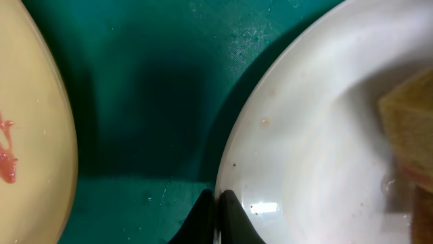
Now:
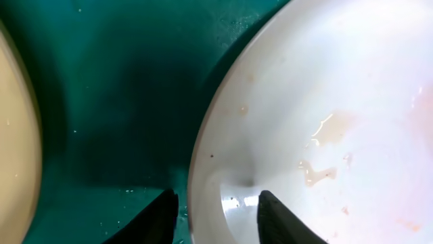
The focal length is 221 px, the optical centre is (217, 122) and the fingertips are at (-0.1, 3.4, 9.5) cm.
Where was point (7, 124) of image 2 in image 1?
[44, 134]
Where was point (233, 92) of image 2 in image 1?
[256, 105]
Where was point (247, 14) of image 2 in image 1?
[268, 32]
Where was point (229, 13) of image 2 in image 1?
[252, 30]
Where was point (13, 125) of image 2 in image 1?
[49, 133]
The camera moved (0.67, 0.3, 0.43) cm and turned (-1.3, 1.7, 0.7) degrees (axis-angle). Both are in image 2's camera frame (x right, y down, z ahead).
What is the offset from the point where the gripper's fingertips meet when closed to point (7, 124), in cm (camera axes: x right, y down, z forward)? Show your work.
In image 1: (44, 134)
Lens distortion: small
Without the rotation = (44, 134) rotated by (1.3, -1.7, -0.7) degrees = (34, 131)
Parallax in x = 34 - 7 = 27 px
Pixels from centre = 34 - 217 = -183 px
Depth = (focal length · move right - pixels from centre · move ahead) / parallax = (221 · 0.67 - (-183) · 0.43) / 27 = (148.07 - (-78.69)) / 27 = 226.76 / 27 = 8.4 cm
Right of the camera = (x - centre x) · depth / focal length = (7 - 217) · 8.4 / 221 = -8.0 cm
Down from the camera = (y - centre y) · depth / focal length = (124 - 122) · 8.4 / 221 = 0.1 cm
Offset = (right, down, depth) - fingertips = (-8.0, 0.1, 8.4) - (-0.1, 3.4, 9.5) = (-7.9, -3.3, -1.1) cm
Would the fingertips close on that exact spot? no
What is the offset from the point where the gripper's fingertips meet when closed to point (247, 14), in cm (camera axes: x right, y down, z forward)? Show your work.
In image 1: (268, 32)
Lens distortion: small, but the parallax is too slight for a reliable depth
Estimated depth ≈ 9.2 cm
Right of the camera = (x - centre x) · depth / focal length = (247 - 217) · 9.2 / 221 = 1.2 cm
Down from the camera = (y - centre y) · depth / focal length = (14 - 122) · 9.2 / 221 = -4.5 cm
Offset = (right, down, depth) - fingertips = (1.2, -4.5, 9.2) - (-0.1, 3.4, 9.5) = (1.3, -7.9, -0.3) cm
Would the fingertips close on that exact spot? no
